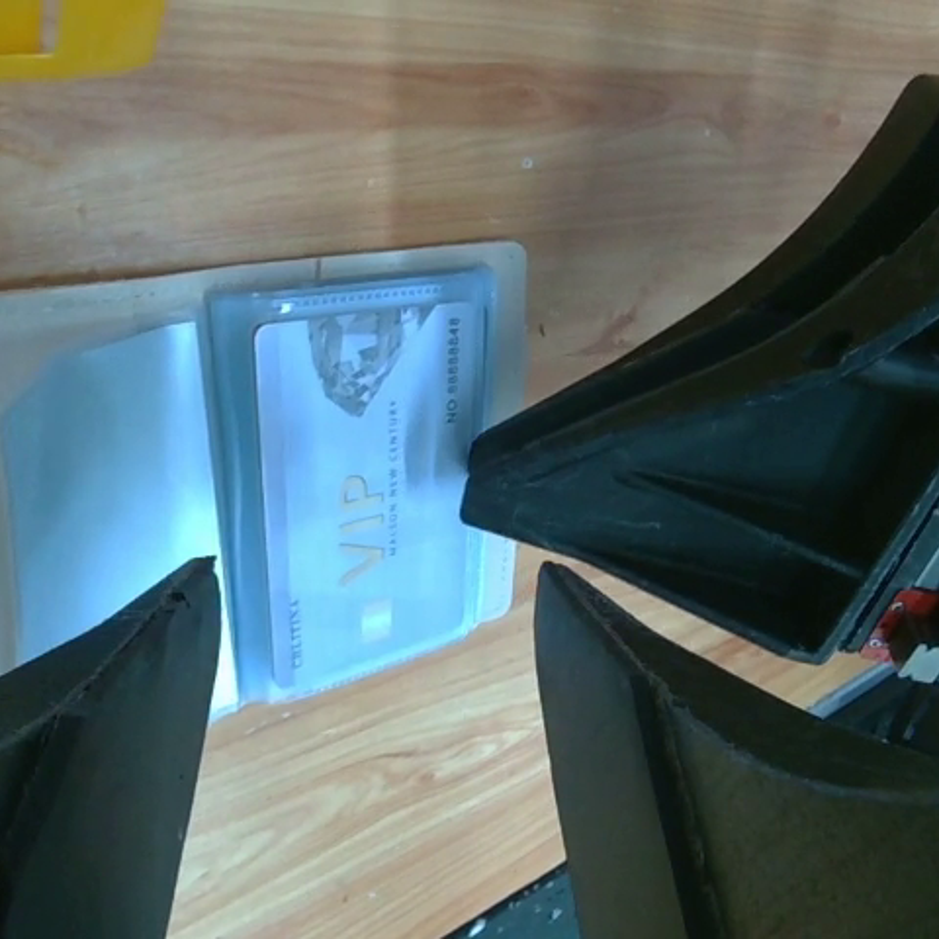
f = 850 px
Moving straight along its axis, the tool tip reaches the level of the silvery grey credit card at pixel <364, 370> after 5.2 cm.
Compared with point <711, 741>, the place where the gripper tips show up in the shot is higher.
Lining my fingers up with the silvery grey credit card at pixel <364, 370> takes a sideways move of 0.3 cm to the left.
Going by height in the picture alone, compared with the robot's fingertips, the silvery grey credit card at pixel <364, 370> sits higher.
